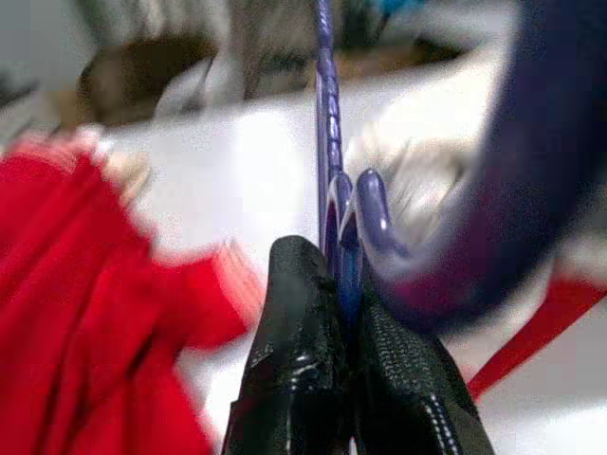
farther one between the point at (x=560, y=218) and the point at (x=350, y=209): The point at (x=350, y=209)
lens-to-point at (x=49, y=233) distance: 254 millimeters
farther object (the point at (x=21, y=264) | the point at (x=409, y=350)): The point at (x=21, y=264)
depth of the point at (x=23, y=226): 247 millimeters
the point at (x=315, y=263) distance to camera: 79 millimeters
